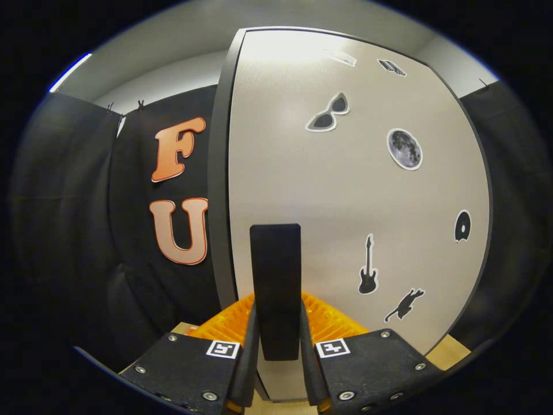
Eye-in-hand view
The extra depth of the spot at (x=192, y=197) over the spot at (x=270, y=286) is sixty centimetres.
Comparing how far the spot at (x=147, y=233) and the spot at (x=307, y=161) are from the camera, the nearer is the spot at (x=307, y=161).
The distance between the lens and the spot at (x=188, y=98) is seventy-eight centimetres.
Along the camera's viewing axis, the spot at (x=194, y=215) is seventy centimetres out.
